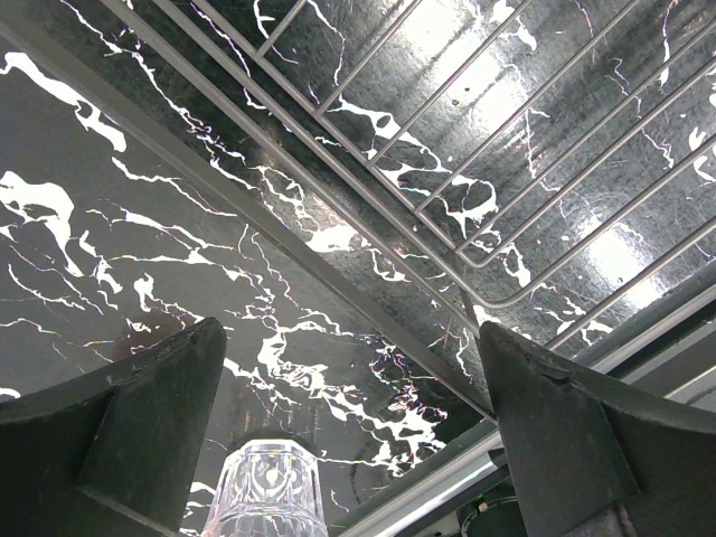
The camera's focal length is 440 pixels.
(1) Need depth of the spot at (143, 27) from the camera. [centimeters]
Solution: 17 cm
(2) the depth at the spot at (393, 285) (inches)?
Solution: 10 in
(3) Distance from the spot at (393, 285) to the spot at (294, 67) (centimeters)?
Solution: 12 cm
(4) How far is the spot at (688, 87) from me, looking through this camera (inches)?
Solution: 8 in
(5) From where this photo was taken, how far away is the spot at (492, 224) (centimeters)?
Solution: 23 cm
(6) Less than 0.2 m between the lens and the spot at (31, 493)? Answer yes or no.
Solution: yes
